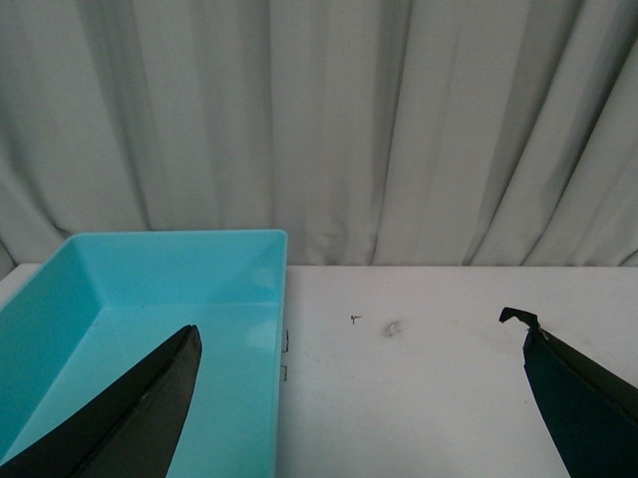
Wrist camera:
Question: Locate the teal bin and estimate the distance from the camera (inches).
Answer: (150, 299), 19 inches

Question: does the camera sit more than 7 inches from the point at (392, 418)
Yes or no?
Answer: yes

